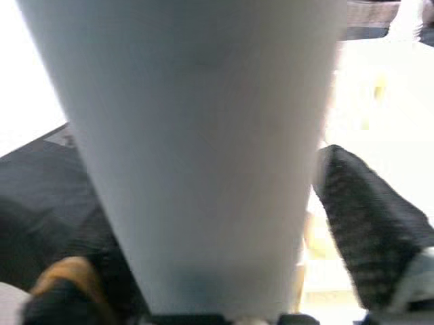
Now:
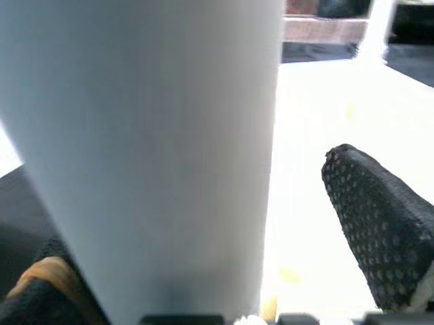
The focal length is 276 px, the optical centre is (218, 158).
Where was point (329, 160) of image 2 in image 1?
on the gripper
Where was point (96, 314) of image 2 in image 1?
on the gripper
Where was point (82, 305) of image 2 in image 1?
on the gripper
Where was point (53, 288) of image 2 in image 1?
on the gripper
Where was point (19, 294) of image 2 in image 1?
on the gripper
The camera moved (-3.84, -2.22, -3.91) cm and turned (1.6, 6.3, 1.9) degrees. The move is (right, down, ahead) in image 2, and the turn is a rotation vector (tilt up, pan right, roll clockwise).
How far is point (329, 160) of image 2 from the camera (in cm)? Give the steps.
Same point in image 1: it moves with the camera, so can't triangulate
Depth by eye ~ 9.3 cm
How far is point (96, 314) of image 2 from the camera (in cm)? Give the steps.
Same point in image 1: it moves with the camera, so can't triangulate
Depth by eye ~ 6.7 cm
